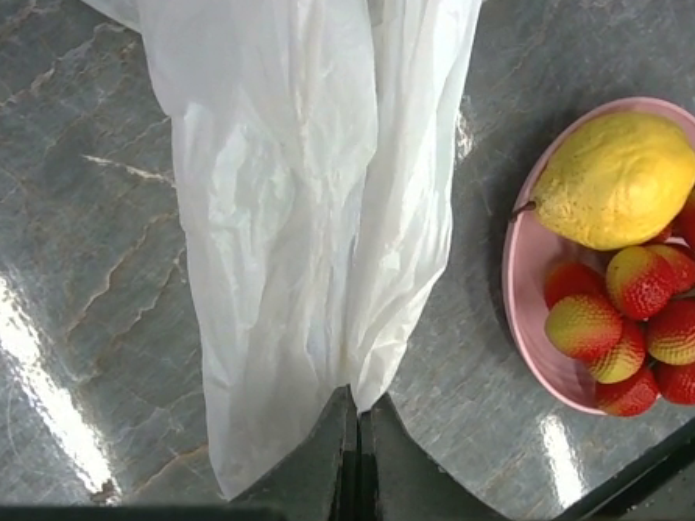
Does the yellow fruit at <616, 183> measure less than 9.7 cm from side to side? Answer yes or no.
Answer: Yes
